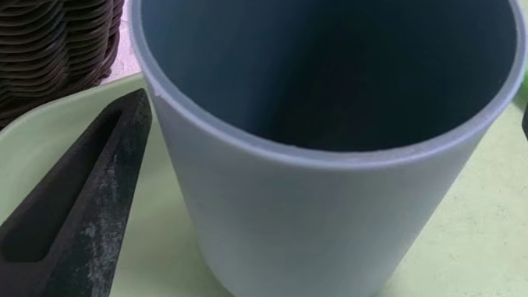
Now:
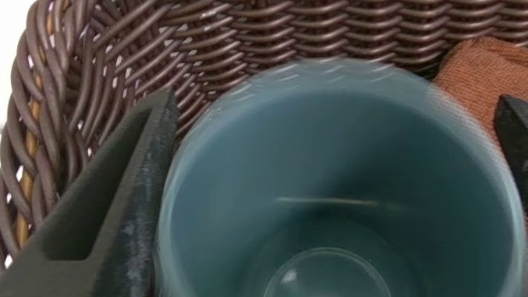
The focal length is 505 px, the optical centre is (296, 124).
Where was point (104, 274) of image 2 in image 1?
on the gripper
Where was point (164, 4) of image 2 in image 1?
out of view
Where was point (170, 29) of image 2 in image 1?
out of view
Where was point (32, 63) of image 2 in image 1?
out of view
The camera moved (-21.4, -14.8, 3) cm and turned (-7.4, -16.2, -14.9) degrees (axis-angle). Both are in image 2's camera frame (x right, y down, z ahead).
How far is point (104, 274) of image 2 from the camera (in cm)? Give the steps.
In image 1: it moves with the camera, so can't triangulate
Depth: about 7.9 cm
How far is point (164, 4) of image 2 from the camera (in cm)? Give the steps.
In image 1: out of view, so can't triangulate
Depth: about 17.2 cm
